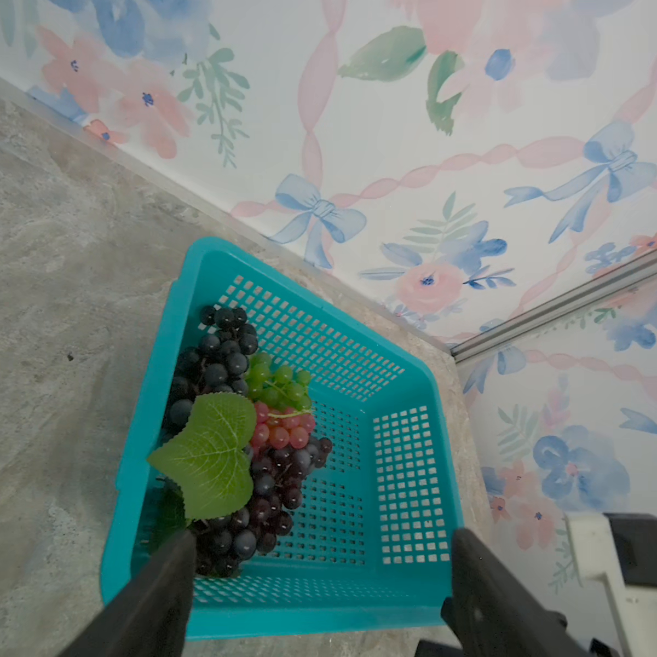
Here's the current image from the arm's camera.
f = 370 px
To extend this photo's scene beyond the gripper, continuing away from the green leaf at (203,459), should I add canvas on the left or right edge? right
Were the green leaf dragged directly away from the gripper, would it drift left or right in this view? left
